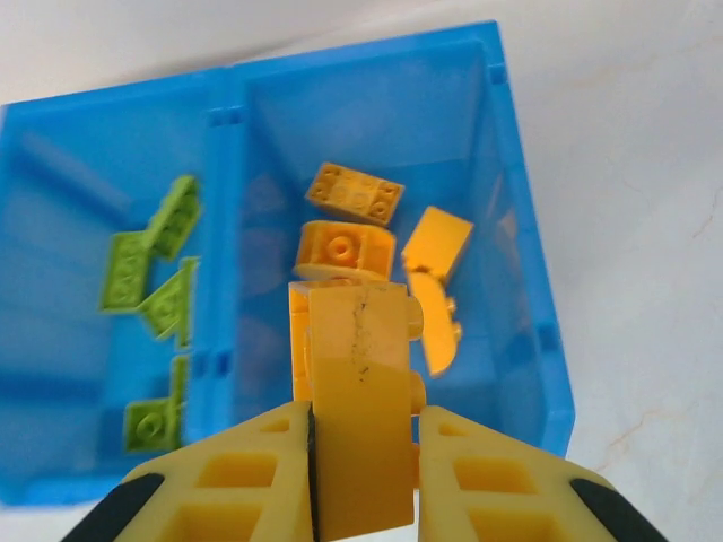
1. does the spot at (x=260, y=228) sit closer to the lens than the bricks seen at (x=356, y=195) does
True or false?
True
2. Measure the straight-line distance from the spot at (x=700, y=465) to the bricks seen at (x=356, y=195). Use a full sentence.
The spot at (x=700, y=465) and the bricks seen at (x=356, y=195) are 26.4 centimeters apart.
3. What's the distance from my viewpoint to the spot at (x=503, y=263)? Use a full sentence.
The range from the camera to the spot at (x=503, y=263) is 23.7 centimeters.
4. Need depth of the spot at (x=180, y=306) from the camera. Answer in a sentence.
The camera's distance to the spot at (x=180, y=306) comes out to 31.8 centimeters.
5. closer one? the spot at (x=451, y=68) / the spot at (x=541, y=174)
Use a full sentence.
Of the spot at (x=451, y=68) and the spot at (x=541, y=174), the one in front from the camera's view is the spot at (x=451, y=68).
